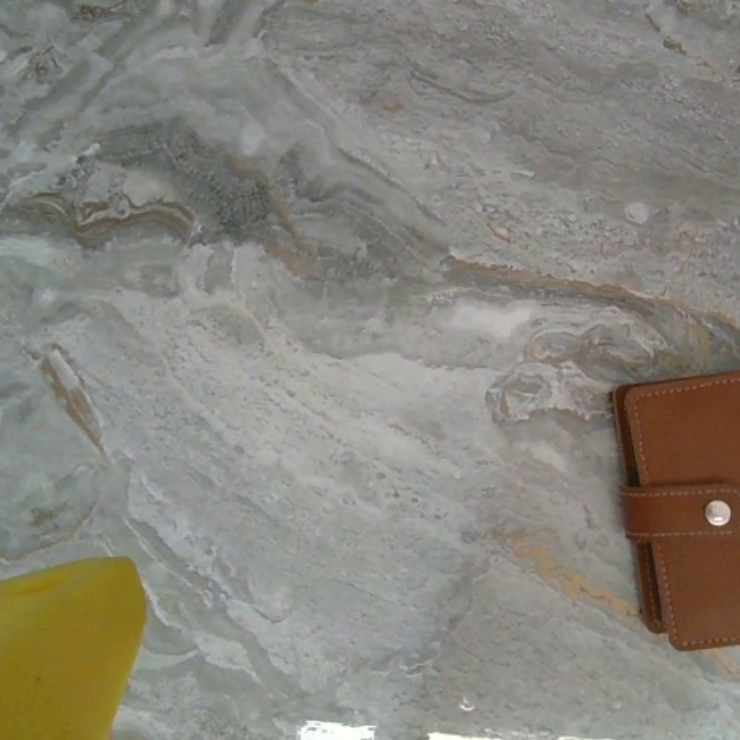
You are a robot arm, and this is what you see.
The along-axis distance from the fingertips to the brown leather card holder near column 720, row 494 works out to 0.13 m.
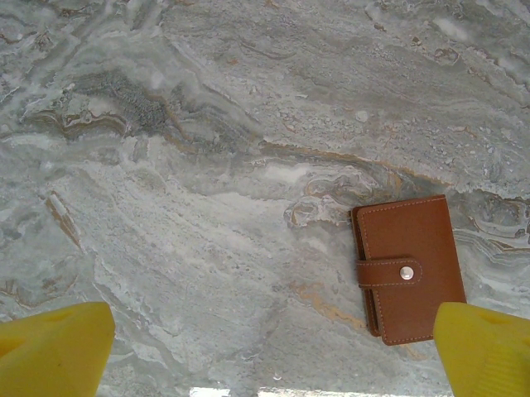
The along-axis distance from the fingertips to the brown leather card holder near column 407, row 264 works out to 0.13 m.
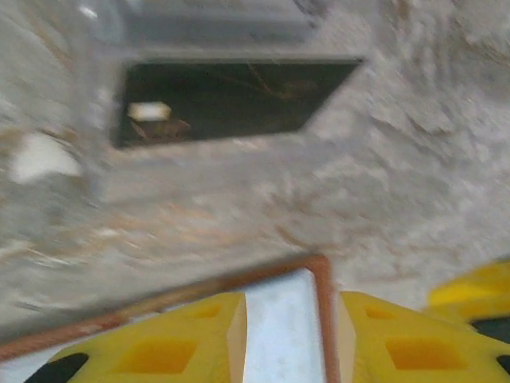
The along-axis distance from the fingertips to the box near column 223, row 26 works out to 0.08 m.
